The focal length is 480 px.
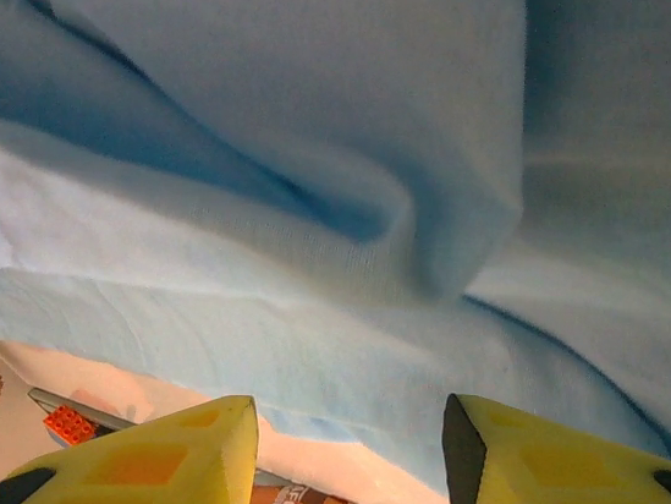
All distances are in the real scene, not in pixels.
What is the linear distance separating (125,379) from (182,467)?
384 millimetres

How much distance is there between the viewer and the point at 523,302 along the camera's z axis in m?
0.134

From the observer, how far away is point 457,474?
0.084 m

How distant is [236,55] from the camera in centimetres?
10.6

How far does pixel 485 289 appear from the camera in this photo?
138 millimetres

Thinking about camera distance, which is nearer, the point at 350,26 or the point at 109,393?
the point at 350,26

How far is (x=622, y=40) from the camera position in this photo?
0.275 feet

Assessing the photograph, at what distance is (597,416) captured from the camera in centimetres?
14.0

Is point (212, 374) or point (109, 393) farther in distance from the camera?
point (109, 393)

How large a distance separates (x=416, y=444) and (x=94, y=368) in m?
0.362

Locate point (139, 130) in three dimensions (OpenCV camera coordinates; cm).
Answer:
(-5.1, -3.2, 12.5)

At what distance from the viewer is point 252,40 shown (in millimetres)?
103

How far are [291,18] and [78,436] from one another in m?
0.671

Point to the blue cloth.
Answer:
[324, 198]

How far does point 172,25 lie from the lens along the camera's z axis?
0.363 ft

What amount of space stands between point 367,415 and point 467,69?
14.0cm

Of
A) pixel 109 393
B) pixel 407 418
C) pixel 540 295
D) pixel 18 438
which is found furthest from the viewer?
pixel 18 438

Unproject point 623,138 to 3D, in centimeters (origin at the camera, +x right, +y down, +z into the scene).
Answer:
(5.8, -2.3, 9.4)
